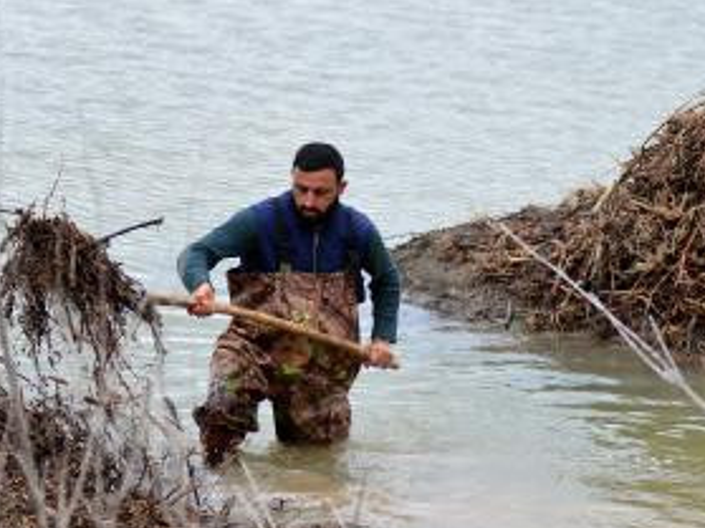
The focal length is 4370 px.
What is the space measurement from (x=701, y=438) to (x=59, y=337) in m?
2.38

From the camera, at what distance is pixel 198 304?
12930mm

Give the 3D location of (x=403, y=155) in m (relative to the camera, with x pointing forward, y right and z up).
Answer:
(24.65, 0.28, 0.61)

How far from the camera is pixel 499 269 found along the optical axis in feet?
62.9

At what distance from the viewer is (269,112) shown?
26.6m

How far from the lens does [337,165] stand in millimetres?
14279

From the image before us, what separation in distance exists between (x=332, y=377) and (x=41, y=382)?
1.77m

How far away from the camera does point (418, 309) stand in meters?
19.0

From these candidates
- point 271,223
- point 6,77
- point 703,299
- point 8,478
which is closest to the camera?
point 8,478

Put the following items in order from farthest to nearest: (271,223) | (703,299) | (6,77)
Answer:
1. (6,77)
2. (703,299)
3. (271,223)

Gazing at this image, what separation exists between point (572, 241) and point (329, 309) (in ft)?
13.7

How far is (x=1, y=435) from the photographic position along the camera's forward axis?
12.6 m

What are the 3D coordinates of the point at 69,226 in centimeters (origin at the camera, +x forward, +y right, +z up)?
(1369, -88, 12)

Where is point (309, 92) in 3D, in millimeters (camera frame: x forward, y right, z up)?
(28188, -277, 1108)

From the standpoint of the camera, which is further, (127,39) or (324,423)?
(127,39)

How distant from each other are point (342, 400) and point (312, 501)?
113cm

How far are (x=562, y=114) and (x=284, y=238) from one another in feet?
43.7

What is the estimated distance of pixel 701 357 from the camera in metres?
17.6

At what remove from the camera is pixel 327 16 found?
115 ft

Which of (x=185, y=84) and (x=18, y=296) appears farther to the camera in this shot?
(x=185, y=84)

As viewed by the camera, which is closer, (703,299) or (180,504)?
(180,504)

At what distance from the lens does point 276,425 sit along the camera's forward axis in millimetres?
14963

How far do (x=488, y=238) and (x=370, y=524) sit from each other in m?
6.59
